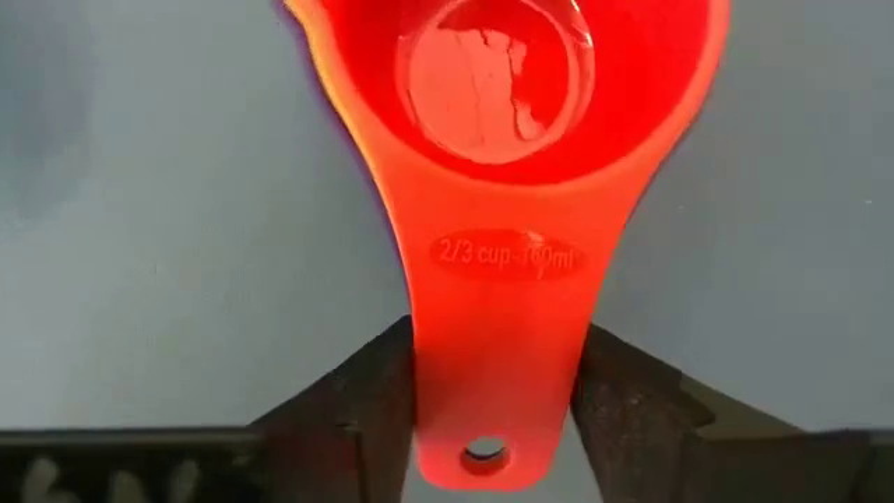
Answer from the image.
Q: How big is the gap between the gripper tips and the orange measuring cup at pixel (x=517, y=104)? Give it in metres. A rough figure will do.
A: 0.05 m
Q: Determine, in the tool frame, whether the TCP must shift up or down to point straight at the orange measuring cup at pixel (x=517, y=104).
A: up
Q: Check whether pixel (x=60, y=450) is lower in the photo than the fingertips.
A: yes
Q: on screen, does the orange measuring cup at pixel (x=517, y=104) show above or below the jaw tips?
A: above
